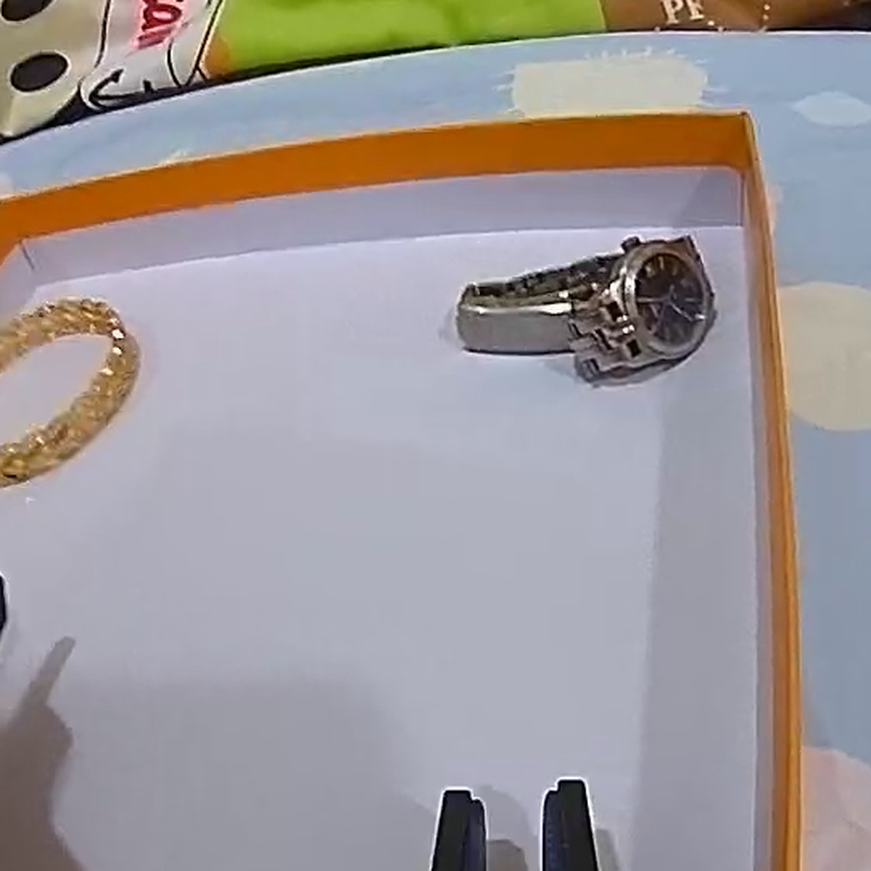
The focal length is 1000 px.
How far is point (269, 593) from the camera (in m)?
0.177
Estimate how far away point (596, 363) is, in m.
0.195
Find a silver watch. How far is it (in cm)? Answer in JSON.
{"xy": [598, 309], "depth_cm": 19.1}
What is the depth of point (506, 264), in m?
0.228
